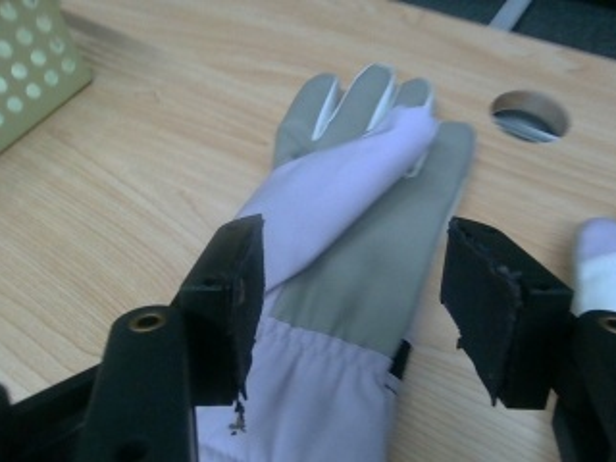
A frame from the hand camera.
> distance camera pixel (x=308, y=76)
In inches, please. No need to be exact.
approx. 12 inches
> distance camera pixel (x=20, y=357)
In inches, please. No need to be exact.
approx. 8 inches
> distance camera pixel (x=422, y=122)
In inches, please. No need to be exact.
approx. 8 inches
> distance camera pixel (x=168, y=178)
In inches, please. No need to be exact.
approx. 10 inches
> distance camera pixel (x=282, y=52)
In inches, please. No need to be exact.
approx. 13 inches
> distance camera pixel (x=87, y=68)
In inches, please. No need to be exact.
approx. 12 inches
